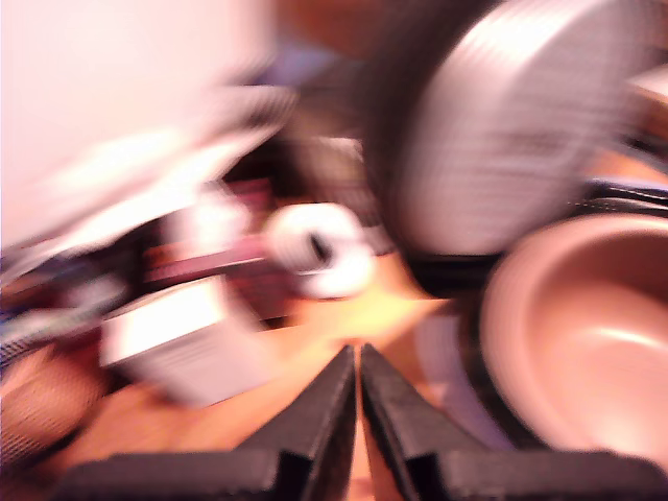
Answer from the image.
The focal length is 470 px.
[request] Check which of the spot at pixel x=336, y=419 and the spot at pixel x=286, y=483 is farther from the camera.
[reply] That's the spot at pixel x=336, y=419.
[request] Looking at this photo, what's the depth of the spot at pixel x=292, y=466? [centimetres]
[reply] The depth is 6.6 centimeters.
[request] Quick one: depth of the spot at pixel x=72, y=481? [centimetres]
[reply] Roughly 5.6 centimeters.
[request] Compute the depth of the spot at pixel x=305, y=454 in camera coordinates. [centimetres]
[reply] Its depth is about 7.7 centimeters.
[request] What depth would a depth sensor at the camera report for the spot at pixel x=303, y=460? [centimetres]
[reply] 7.3 centimeters from the camera.
